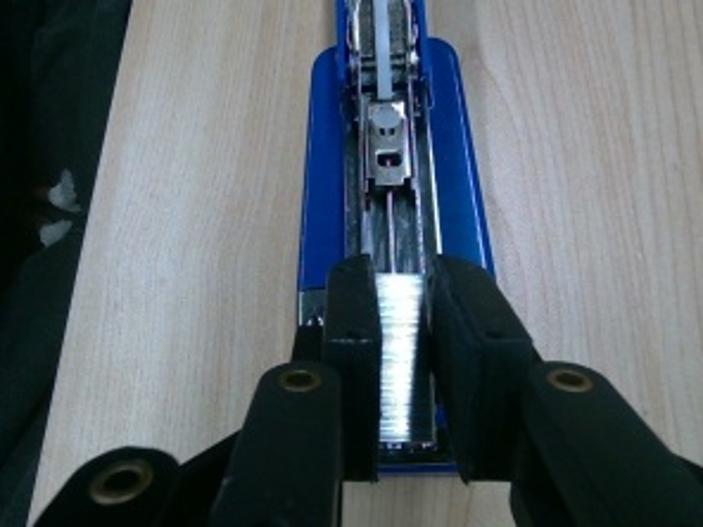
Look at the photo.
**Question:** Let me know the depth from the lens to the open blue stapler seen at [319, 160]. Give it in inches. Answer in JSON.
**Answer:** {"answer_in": 6.3}

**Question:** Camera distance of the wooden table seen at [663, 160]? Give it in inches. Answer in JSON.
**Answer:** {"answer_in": 6.3}

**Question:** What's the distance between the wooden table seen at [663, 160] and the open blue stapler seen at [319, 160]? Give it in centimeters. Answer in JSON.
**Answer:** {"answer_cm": 10.8}

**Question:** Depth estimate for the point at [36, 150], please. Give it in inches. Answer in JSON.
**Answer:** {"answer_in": 10.6}

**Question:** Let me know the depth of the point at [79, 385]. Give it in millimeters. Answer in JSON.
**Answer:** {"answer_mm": 158}

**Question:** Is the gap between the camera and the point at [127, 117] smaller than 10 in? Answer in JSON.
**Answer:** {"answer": true}

